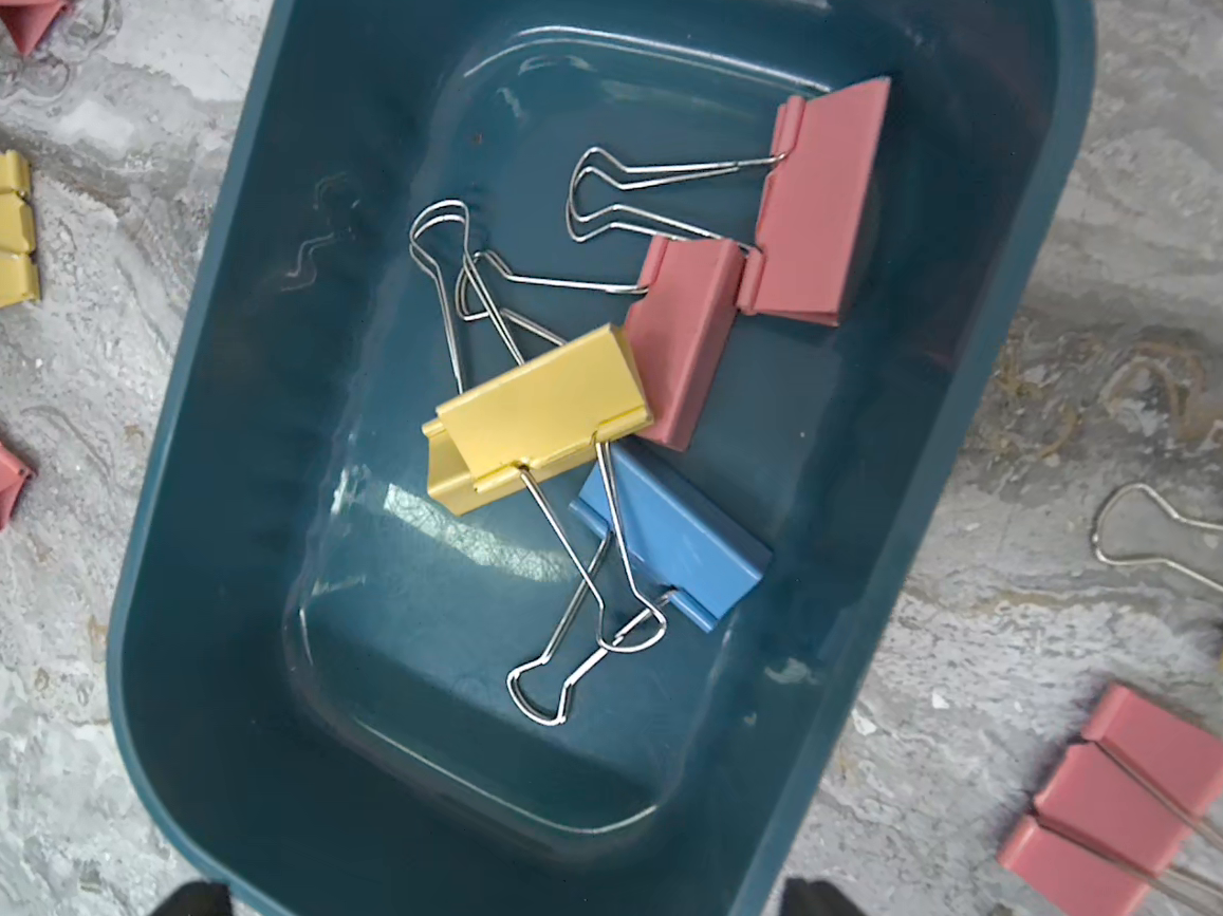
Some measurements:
> Give your best guess for how wide the pink clip at (816, 186) is.
26 millimeters
